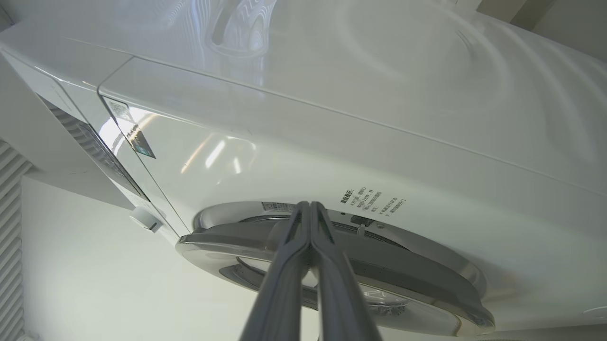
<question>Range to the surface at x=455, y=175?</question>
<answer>0.160 m</answer>
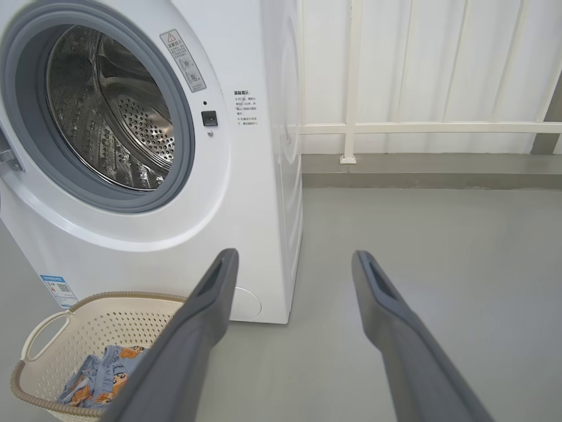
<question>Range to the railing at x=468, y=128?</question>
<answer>1.058 m</answer>
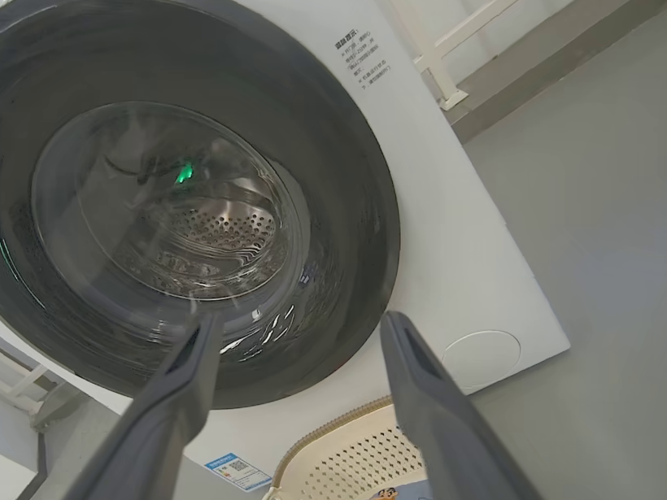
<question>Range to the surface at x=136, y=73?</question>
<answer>0.303 m</answer>
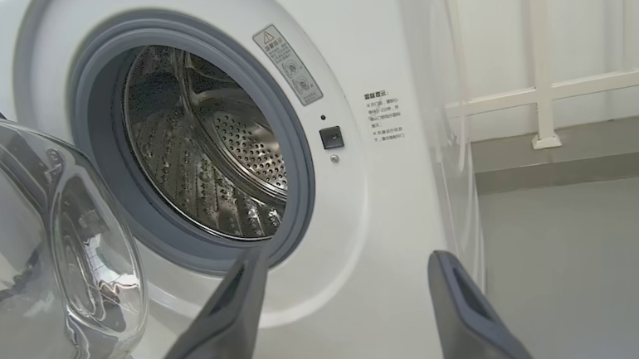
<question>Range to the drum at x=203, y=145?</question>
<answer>0.688 m</answer>
